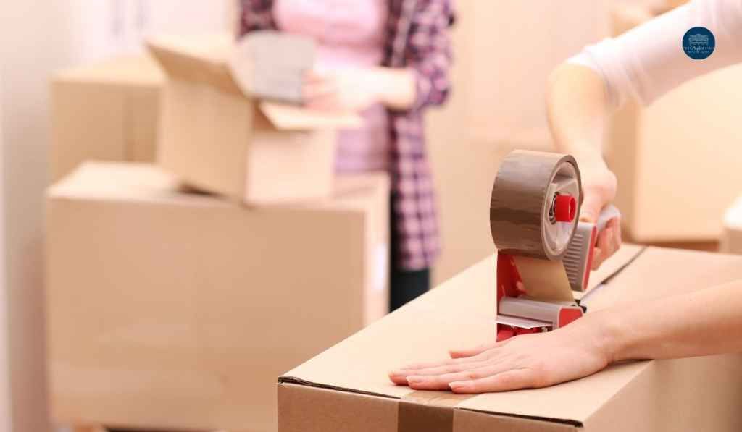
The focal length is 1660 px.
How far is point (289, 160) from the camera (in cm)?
265.8
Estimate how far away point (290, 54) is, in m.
2.655
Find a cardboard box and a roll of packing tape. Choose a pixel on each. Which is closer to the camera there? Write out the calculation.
Cardboard box: pixel (238, 130), depth ≈ 260.4 cm
Roll of packing tape: pixel (533, 204), depth ≈ 174.0 cm
Comparison: 174.0 < 260.4
Closer: roll of packing tape
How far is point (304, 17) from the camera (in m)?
2.856
